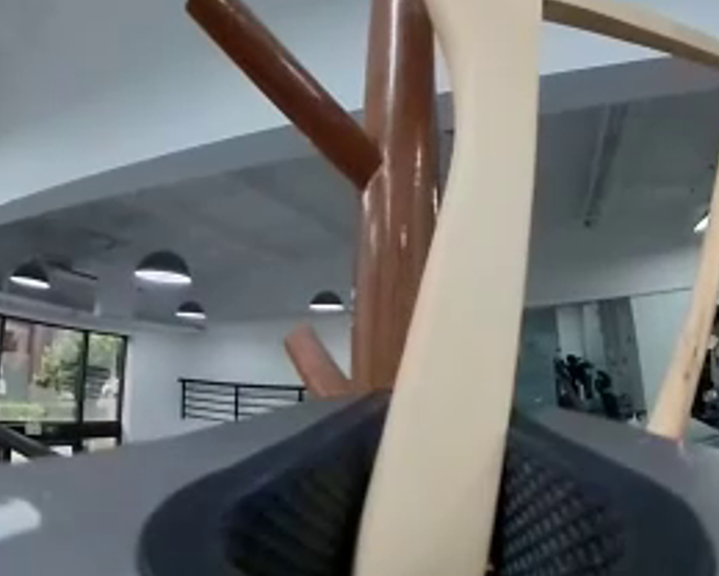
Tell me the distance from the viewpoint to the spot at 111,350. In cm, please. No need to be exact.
It's roughly 757 centimetres from the lens.
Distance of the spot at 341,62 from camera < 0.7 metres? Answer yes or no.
no
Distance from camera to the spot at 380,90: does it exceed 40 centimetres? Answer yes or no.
no
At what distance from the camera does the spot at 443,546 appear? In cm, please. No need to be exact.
Estimated at 9 centimetres.
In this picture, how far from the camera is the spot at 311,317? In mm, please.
About 6918 millimetres.
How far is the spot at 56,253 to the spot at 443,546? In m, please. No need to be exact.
Looks like 7.21 metres.
